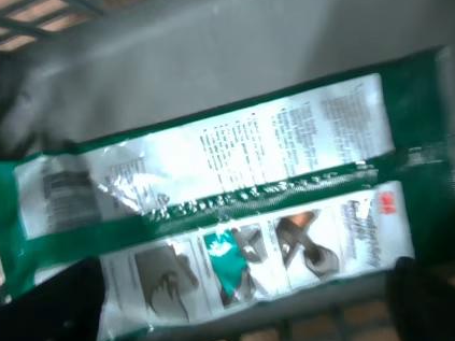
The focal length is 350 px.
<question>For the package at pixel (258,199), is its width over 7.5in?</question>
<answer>No</answer>
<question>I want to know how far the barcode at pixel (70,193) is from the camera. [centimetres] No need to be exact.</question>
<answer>22cm</answer>
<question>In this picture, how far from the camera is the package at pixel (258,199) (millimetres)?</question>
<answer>226mm</answer>
